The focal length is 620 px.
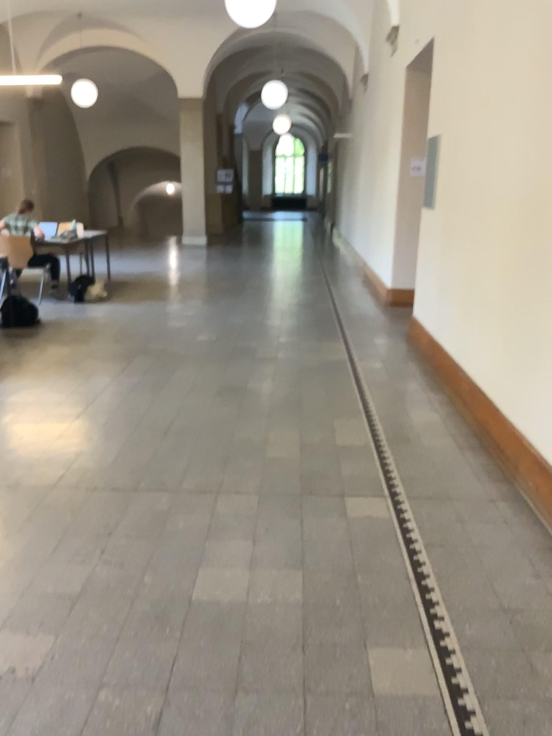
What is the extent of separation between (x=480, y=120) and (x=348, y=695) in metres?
3.60

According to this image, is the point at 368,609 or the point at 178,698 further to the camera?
the point at 368,609

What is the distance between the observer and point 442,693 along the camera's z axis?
1.80m

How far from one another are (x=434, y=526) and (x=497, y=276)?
1.62 metres

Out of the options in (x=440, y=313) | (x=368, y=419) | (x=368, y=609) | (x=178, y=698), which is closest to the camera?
(x=178, y=698)

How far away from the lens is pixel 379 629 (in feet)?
6.77

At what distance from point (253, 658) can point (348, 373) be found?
3133 mm

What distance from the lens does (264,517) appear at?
2.77 meters

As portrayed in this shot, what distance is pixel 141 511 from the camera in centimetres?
279

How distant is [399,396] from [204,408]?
1378mm

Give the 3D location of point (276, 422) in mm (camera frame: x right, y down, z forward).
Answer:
(7, 394, 3879)

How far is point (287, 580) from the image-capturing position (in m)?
2.32

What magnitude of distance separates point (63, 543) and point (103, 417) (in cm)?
145

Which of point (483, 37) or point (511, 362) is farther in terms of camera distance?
point (483, 37)

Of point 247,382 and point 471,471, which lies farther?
point 247,382

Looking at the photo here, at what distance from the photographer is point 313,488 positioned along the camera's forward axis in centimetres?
304

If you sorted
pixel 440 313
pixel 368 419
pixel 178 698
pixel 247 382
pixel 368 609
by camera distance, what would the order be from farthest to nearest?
pixel 440 313 → pixel 247 382 → pixel 368 419 → pixel 368 609 → pixel 178 698

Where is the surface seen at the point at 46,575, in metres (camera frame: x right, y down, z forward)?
(-0.86, 0.81, 2.33)

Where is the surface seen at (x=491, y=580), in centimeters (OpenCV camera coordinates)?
(82, 83, 233)

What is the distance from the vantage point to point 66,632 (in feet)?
6.66

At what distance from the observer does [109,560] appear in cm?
242

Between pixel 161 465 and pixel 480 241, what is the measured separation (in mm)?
2435

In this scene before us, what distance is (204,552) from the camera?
2498 millimetres
